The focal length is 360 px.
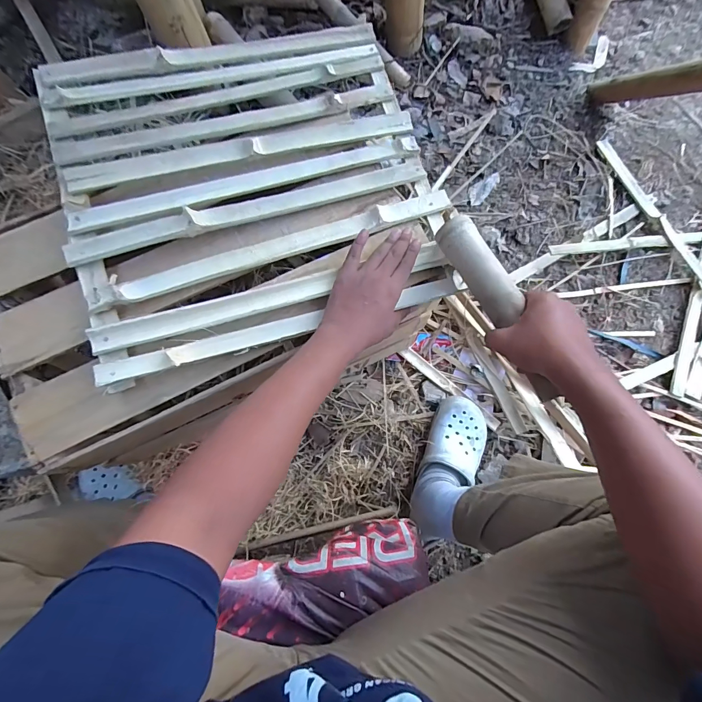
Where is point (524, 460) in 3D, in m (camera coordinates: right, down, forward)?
(0.283, 0.179, 0.592)

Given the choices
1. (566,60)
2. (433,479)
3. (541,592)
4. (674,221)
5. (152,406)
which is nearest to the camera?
(541,592)

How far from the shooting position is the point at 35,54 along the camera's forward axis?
1.074 meters

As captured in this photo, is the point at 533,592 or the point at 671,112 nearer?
the point at 533,592

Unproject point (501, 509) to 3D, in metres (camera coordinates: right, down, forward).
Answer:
(0.212, 0.224, 0.514)

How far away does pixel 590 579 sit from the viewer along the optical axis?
1.069 feet

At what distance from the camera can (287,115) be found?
0.537 metres

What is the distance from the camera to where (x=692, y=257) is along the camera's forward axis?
84.0cm

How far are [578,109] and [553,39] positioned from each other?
227mm

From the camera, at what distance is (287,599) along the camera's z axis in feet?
1.592

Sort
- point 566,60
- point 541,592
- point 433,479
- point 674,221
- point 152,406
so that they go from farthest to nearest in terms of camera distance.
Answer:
point 566,60
point 674,221
point 433,479
point 152,406
point 541,592

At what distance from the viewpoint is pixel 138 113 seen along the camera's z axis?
53.2cm

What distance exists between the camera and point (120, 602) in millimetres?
229

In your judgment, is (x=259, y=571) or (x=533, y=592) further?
(x=259, y=571)

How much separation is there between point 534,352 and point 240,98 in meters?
0.547

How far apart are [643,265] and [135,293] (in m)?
1.051

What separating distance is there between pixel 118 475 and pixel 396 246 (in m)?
0.669

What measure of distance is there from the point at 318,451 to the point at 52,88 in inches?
28.57

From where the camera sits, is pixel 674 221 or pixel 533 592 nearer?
pixel 533 592

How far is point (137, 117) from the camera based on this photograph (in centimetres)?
52.9

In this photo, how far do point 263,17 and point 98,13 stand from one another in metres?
0.533

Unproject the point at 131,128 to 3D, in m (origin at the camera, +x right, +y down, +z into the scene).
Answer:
(-0.315, -0.320, 0.522)

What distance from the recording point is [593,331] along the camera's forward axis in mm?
831
